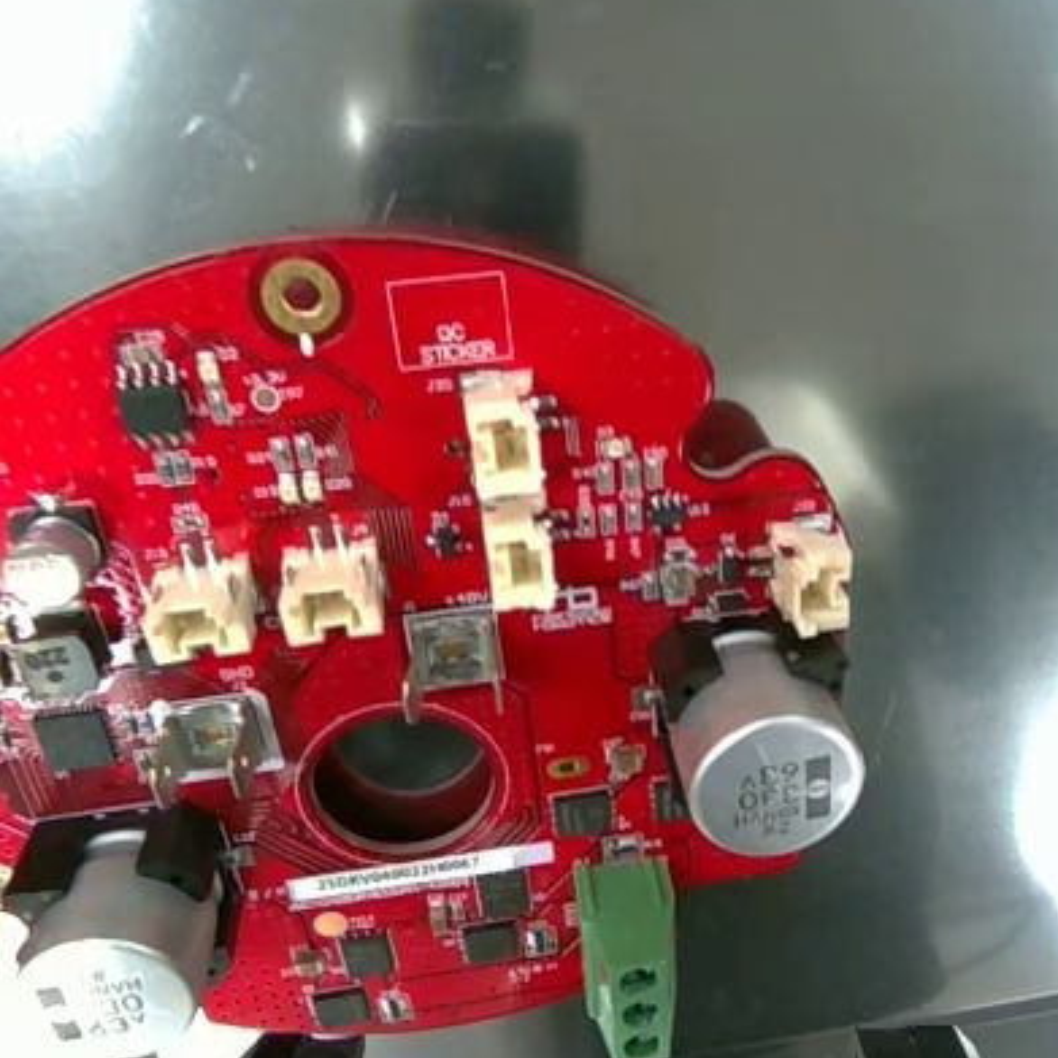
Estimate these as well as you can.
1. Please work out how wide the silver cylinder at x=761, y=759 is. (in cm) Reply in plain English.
Side to side, the width of the silver cylinder at x=761, y=759 is about 1.7 cm.
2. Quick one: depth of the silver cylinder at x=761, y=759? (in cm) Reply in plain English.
The distance from the camera to the silver cylinder at x=761, y=759 comes out to 9.1 cm.
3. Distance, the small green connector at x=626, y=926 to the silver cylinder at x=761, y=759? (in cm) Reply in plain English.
The actual distance between the small green connector at x=626, y=926 and the silver cylinder at x=761, y=759 is close to 3.0 cm.
